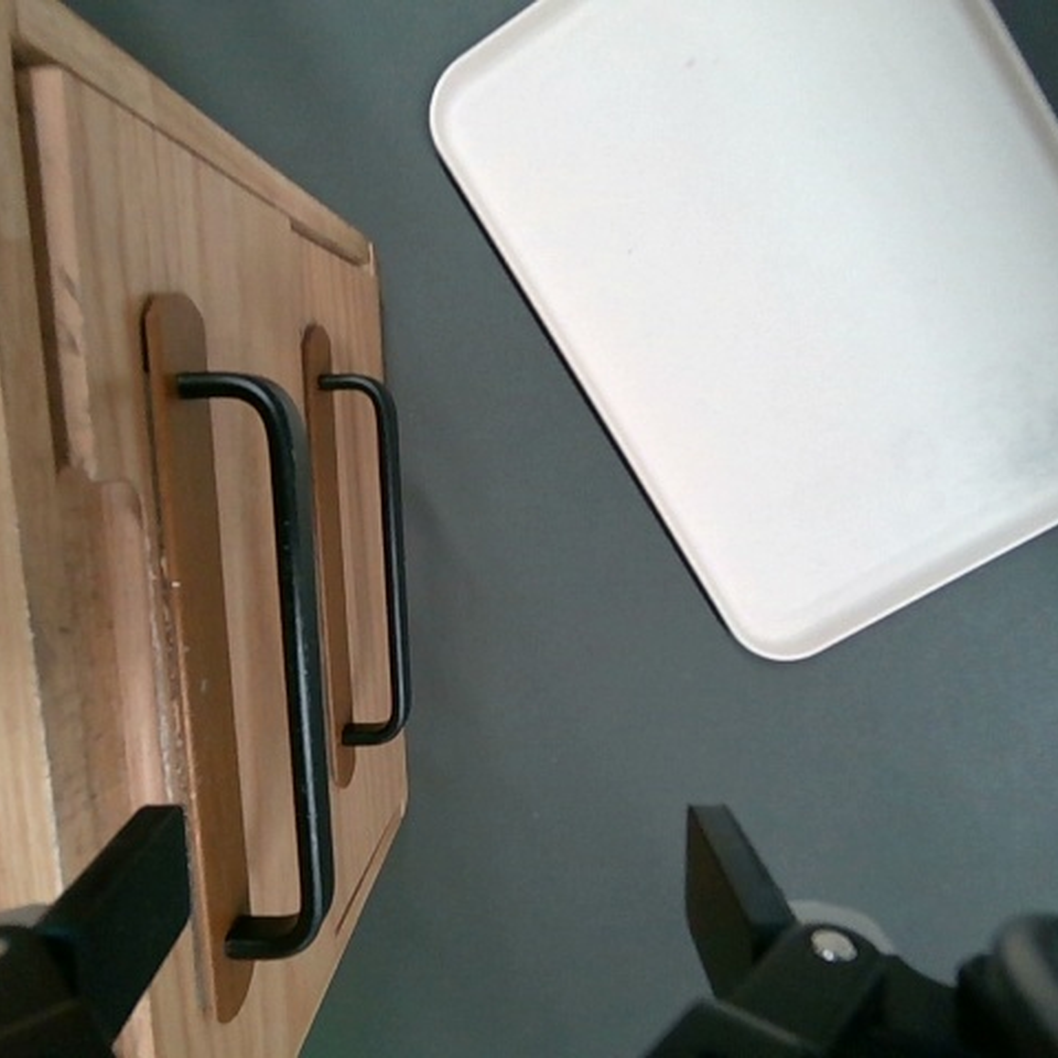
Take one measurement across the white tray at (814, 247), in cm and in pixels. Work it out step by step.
Real size ≈ 27.1 cm
Edges: (583, 385), (1054, 120)
Size in the image = sqrt((1054 - 583)^2 + (385 - 120)^2) = 540 px
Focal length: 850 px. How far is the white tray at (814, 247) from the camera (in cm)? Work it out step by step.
Distance = focal length * real size / size in the image = 850 * 27.1 / 540 = 42.7 cm
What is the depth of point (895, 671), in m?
0.482
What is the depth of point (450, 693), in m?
0.521
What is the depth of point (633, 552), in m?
0.492
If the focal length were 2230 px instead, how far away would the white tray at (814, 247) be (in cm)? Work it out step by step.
Distance = focal length * real size / size in the image = 2230 * 27.1 / 540 = 111.9 cm
